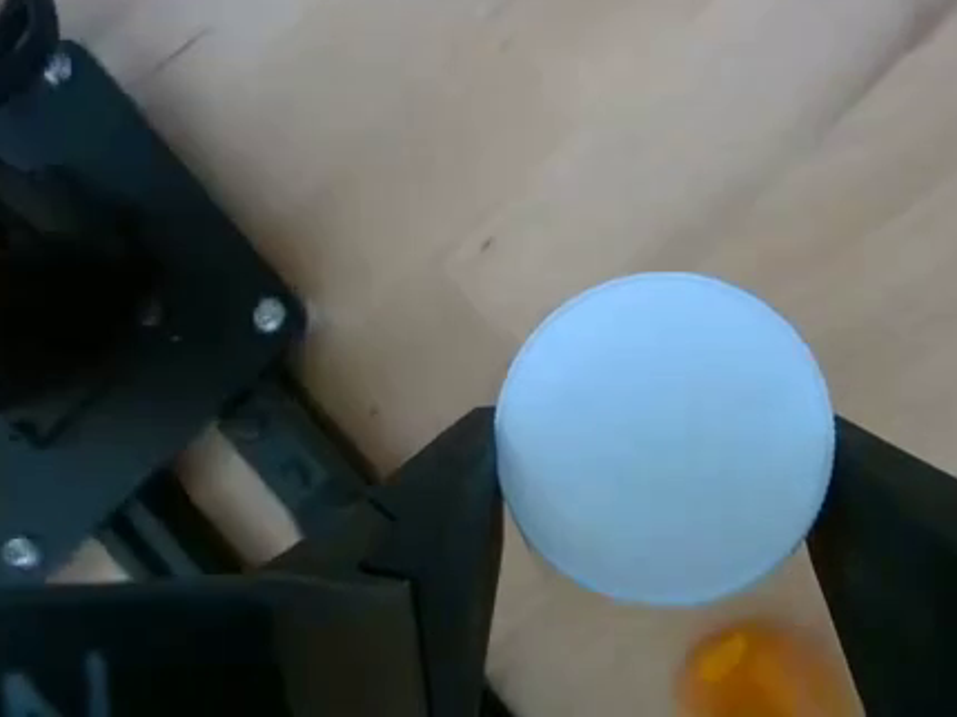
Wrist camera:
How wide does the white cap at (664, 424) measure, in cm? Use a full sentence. The real width of the white cap at (664, 424) is roughly 4 centimeters.
